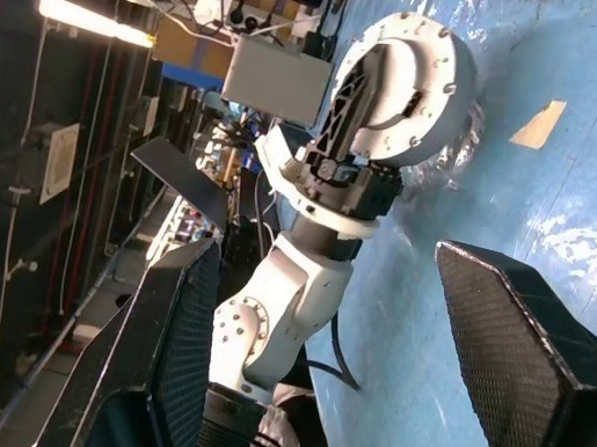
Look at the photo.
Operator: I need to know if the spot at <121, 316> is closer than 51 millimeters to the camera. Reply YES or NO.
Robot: NO
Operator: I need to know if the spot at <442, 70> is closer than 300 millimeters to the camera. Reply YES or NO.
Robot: YES
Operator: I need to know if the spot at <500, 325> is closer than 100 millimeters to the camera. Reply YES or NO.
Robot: YES
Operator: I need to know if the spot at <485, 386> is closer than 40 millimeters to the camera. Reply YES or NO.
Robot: NO
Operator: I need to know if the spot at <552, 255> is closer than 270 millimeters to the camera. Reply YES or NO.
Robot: YES
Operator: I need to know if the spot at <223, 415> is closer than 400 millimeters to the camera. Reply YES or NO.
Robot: YES
